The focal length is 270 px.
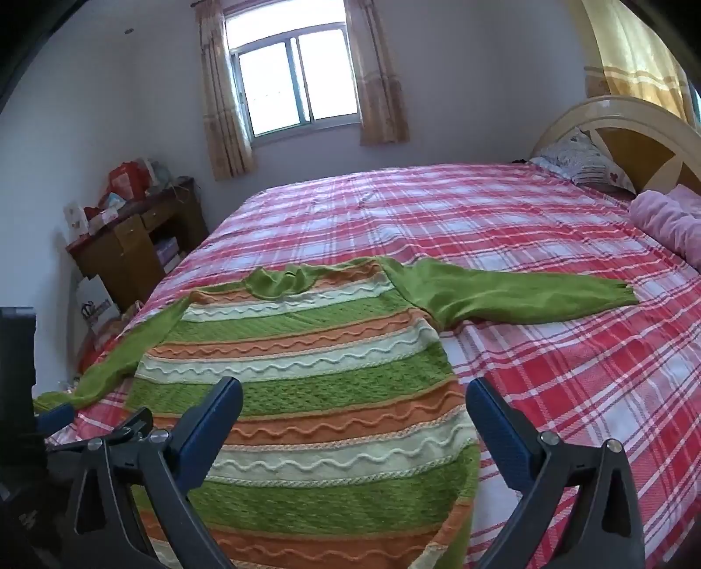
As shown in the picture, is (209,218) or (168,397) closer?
(168,397)

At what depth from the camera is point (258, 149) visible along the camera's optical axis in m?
1.833

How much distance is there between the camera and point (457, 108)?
162.5 centimetres

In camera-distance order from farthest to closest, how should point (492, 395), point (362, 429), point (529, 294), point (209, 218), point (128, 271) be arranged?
point (209, 218)
point (128, 271)
point (529, 294)
point (362, 429)
point (492, 395)

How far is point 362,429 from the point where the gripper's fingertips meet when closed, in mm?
110

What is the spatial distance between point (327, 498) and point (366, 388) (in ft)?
0.358

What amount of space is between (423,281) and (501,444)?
0.298m

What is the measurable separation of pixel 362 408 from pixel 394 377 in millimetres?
42

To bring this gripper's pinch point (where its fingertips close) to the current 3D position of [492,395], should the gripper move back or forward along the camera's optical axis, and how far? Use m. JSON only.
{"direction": "back", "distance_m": 0.038}

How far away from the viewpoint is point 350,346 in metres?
0.293

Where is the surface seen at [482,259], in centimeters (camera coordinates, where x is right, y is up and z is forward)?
(21.5, 7.0, 41.0)

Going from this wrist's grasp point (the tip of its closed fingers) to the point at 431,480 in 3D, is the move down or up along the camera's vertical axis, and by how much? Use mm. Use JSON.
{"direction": "down", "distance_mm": 100}

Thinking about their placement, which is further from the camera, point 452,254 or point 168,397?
point 452,254

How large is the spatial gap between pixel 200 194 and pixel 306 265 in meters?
2.146

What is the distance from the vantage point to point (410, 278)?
1.245 ft

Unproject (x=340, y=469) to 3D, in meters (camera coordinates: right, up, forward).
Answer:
(-0.010, -0.135, 0.186)

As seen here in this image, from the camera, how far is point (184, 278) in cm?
54.8

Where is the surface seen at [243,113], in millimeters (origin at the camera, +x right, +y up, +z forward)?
(-894, 1531, 1669)

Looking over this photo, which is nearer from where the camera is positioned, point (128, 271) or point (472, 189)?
point (472, 189)

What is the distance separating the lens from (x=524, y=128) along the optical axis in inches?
63.64

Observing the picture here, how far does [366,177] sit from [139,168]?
76.52 inches

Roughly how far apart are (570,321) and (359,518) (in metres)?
0.328

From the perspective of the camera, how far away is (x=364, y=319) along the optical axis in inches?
12.97

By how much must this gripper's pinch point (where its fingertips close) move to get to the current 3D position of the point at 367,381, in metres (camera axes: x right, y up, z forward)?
(0.012, -0.040, 0.119)

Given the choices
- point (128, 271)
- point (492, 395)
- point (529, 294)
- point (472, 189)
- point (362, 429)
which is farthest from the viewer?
point (128, 271)

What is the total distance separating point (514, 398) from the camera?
0.206m

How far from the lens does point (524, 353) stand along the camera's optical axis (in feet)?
0.809
